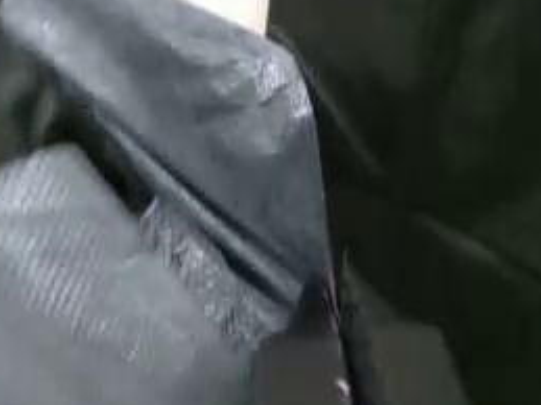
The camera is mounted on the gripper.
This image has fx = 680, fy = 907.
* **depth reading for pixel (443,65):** 35.9 cm
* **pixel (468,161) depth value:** 36.3 cm
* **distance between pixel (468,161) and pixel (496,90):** 3.1 cm
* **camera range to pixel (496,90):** 34.7 cm
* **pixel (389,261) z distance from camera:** 40.3 cm
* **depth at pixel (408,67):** 36.9 cm
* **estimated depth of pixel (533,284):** 35.7 cm
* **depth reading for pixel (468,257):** 37.5 cm
